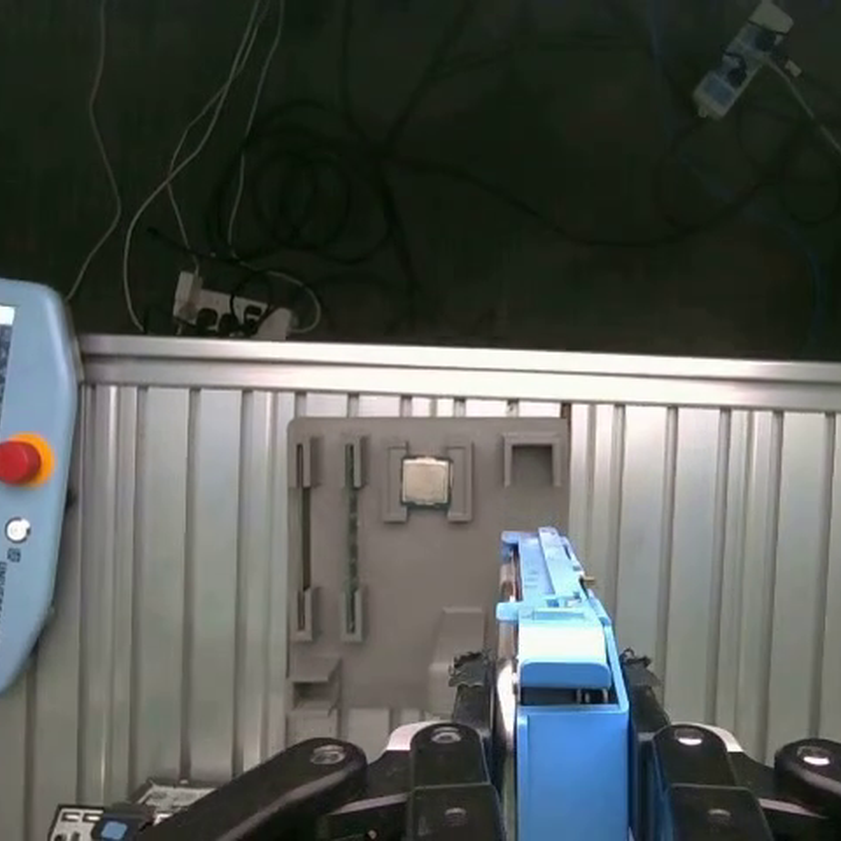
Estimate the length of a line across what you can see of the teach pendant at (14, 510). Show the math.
Physical span ≈ 28.2 cm
Opposite edges: (14, 281), (14, 680)
Span in the image = 680 - 281 = 399 px
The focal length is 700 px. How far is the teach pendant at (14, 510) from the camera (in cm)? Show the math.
Depth = focal length · physical span / span in the image = 700 · 28.2 / 399 = 49.5 cm
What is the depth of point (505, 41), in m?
1.300
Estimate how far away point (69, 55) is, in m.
1.337
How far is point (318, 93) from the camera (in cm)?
131.4
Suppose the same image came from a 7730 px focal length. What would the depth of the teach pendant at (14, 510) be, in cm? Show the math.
Depth = focal length · physical span / span in the image = 7730 · 28.2 / 399 = 546.3 cm
